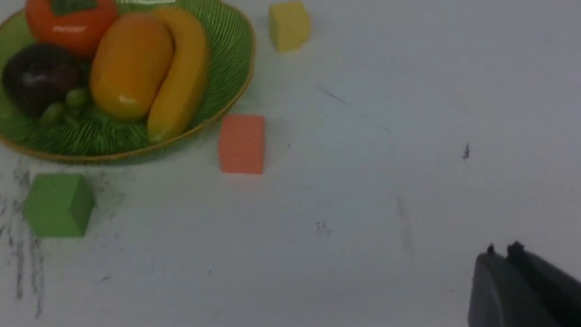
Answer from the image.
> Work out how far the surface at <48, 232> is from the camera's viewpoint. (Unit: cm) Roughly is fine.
39 cm
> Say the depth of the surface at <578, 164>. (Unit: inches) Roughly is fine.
17 in
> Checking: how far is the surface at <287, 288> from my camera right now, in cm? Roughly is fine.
36 cm
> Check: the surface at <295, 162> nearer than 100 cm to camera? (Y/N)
Y
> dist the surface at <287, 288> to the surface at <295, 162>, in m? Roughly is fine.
0.12 m
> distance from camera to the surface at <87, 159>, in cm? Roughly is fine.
39 cm
